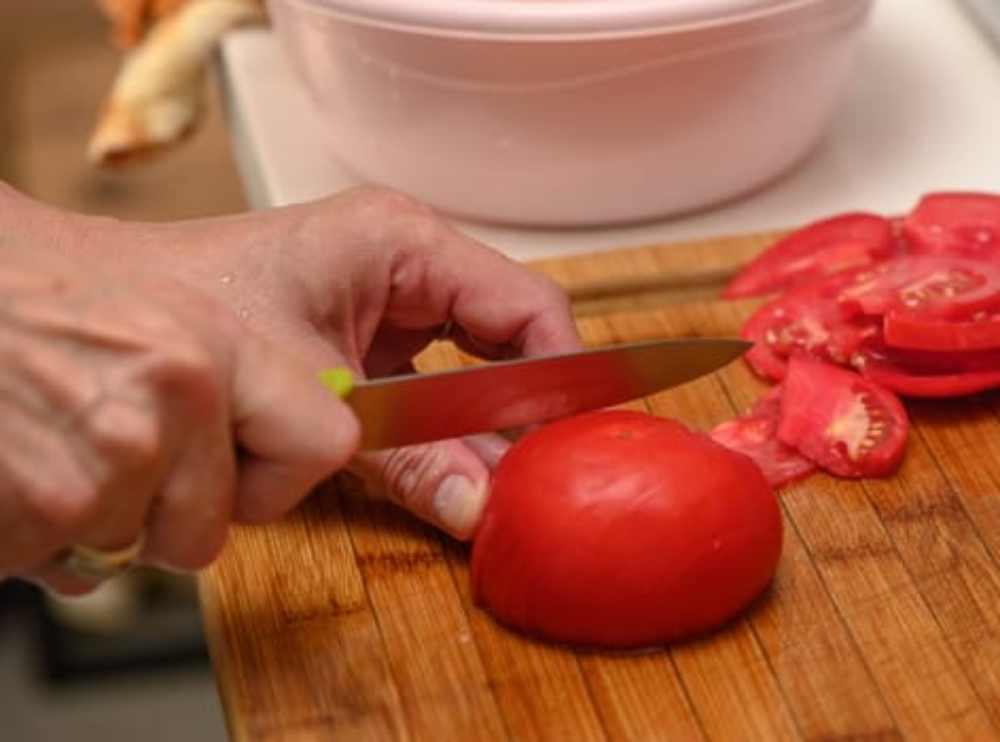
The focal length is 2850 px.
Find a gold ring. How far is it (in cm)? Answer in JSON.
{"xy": [100, 560], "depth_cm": 66.9}
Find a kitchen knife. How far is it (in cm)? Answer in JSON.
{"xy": [524, 389], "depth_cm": 76.7}
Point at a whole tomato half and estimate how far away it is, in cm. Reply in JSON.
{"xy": [623, 533], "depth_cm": 73.7}
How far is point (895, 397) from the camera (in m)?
0.825
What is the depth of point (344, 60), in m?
0.902
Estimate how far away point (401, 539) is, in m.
0.790
